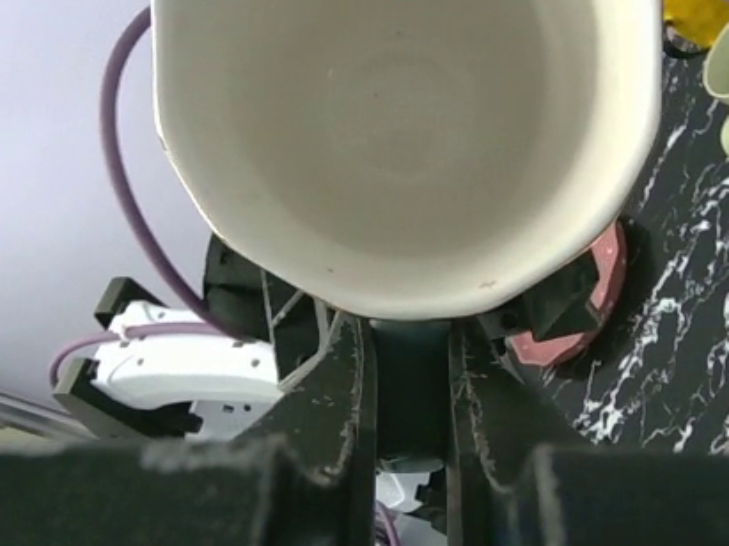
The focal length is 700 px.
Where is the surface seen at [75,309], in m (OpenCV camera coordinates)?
(-0.338, 0.041, 0.852)

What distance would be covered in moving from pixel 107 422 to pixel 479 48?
451 millimetres

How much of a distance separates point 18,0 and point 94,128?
0.483 feet

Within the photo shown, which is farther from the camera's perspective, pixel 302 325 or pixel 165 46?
pixel 302 325

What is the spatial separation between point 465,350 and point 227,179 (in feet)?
0.152

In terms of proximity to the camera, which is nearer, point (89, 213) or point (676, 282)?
point (676, 282)

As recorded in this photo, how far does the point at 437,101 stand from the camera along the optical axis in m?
0.126

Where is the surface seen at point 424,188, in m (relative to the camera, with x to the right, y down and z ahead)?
(0.011, -0.015, 0.126)

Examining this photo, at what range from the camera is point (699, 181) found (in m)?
0.624

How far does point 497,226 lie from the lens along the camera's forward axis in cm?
11.4

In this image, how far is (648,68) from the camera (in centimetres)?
9.3

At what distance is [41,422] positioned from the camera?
34.35 inches

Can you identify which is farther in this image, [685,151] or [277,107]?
[685,151]

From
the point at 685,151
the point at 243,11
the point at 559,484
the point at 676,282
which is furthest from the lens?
the point at 685,151

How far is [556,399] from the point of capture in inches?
28.34

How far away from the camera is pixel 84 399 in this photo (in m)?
0.479

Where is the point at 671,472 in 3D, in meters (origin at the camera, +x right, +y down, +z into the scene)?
(0.015, 0.009, 0.032)

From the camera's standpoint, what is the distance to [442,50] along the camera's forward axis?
0.124 m

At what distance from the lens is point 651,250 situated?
0.655 metres

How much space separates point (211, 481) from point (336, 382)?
0.061m

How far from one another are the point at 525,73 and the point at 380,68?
0.027 meters

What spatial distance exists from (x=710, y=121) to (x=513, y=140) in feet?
2.040

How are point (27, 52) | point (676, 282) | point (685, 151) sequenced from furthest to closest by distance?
point (27, 52) > point (685, 151) > point (676, 282)
